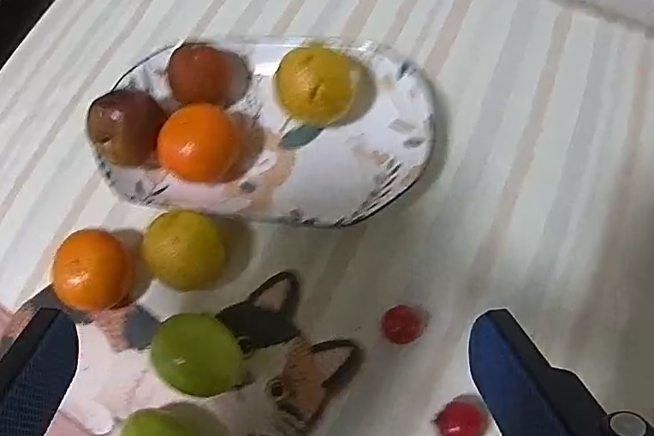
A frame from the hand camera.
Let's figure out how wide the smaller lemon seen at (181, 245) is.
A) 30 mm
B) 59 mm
B
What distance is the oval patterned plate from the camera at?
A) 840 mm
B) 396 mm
B
